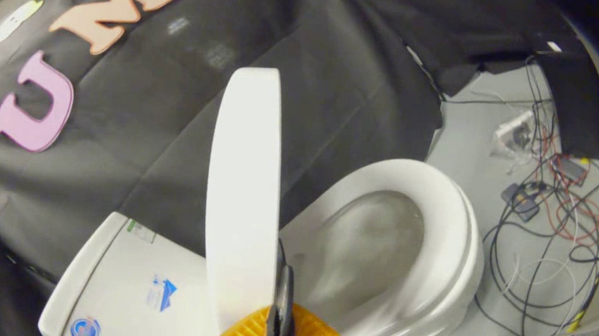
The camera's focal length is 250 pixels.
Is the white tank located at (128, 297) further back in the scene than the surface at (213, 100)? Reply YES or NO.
NO

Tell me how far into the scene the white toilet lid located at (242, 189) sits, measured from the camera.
0.120 meters

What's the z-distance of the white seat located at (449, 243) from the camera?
0.224 meters

